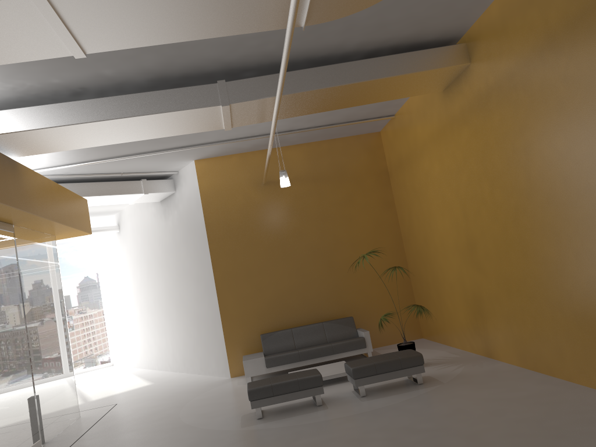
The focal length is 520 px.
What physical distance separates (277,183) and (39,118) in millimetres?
5384

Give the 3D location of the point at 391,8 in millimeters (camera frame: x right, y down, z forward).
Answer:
(1058, -2421, 5810)

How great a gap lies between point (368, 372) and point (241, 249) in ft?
14.8

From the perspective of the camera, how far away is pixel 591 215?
16.6 ft

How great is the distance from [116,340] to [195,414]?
953 centimetres

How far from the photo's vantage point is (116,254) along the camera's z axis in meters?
15.4

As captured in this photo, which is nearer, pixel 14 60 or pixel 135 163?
pixel 14 60

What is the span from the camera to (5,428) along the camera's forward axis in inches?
257

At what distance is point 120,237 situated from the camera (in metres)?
15.0

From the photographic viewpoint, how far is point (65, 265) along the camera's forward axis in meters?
16.5

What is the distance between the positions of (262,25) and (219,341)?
285 inches

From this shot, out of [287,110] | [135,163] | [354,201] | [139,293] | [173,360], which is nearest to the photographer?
[287,110]

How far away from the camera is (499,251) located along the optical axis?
6.97 metres

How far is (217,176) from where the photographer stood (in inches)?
424

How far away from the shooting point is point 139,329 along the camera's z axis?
14.4 m

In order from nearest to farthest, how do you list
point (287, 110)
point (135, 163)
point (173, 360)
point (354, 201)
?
point (287, 110)
point (135, 163)
point (354, 201)
point (173, 360)

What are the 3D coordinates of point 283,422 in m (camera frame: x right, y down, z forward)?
(-0.18, 2.47, 6.42)

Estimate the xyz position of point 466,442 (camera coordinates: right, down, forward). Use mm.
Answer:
(1519, 1975, 4652)

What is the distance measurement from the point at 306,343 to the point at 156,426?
3.46 metres

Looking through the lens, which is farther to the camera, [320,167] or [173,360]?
[173,360]

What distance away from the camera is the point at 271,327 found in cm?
1050

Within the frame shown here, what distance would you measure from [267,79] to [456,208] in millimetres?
3619
